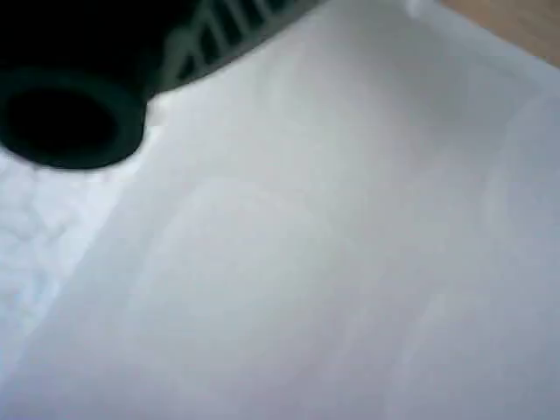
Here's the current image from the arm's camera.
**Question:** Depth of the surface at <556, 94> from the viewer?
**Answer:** I'd say 0.145m.

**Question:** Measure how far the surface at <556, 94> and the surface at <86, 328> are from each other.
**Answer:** They're about 0.177m apart.

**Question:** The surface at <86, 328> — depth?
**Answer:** Depth: 0.116m.

